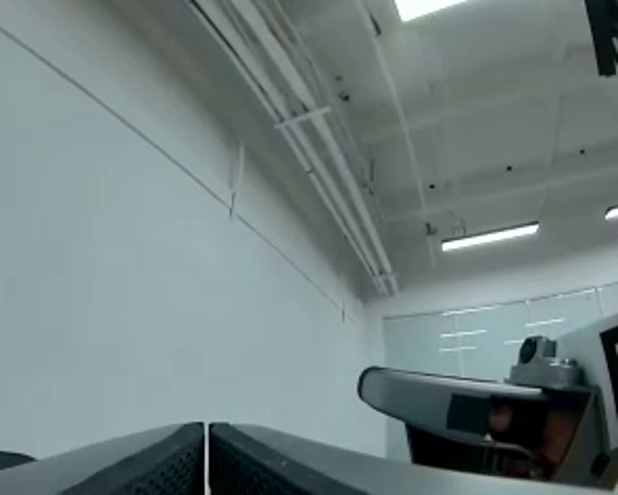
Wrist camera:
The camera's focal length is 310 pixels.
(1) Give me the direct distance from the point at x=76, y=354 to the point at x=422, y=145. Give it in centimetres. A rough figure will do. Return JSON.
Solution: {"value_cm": 362}
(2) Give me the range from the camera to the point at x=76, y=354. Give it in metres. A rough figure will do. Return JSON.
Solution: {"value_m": 0.74}
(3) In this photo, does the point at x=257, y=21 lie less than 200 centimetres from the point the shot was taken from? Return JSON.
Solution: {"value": true}
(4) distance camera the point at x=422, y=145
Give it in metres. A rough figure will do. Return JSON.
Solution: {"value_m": 3.46}
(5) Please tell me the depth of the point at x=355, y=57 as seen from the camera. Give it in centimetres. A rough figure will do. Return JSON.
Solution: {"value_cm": 256}
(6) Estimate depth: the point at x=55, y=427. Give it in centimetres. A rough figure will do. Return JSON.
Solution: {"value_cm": 61}
